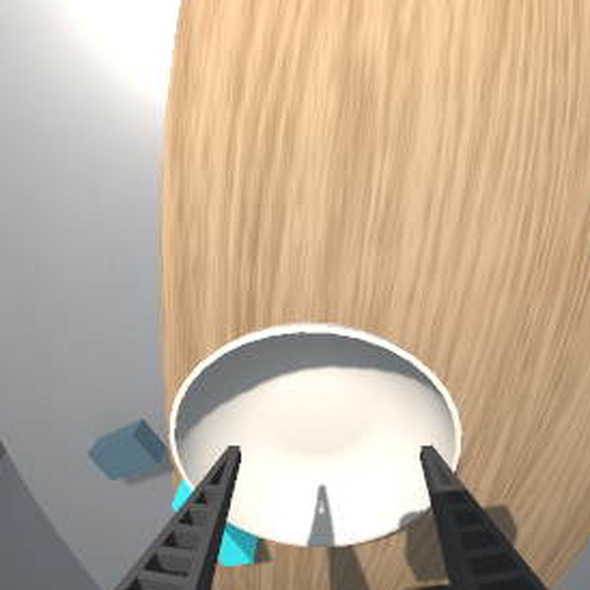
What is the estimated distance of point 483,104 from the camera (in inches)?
7.39

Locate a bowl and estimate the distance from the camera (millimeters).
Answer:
(315, 431), 257 millimeters

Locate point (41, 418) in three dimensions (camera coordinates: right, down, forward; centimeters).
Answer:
(-19.6, 9.7, 28.5)

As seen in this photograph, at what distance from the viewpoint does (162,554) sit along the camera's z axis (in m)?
0.090

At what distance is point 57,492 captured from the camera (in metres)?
0.315

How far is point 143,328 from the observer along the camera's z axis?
0.813 ft

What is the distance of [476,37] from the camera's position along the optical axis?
0.577ft

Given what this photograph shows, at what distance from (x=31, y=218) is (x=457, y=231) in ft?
0.823

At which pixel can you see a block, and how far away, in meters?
(128, 451), 0.260 meters

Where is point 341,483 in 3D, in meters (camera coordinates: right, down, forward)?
(0.029, 0.123, 0.262)

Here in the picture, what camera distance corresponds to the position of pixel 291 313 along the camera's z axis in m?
0.235

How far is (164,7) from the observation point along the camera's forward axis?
18.4cm

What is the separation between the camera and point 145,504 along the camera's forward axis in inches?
11.97
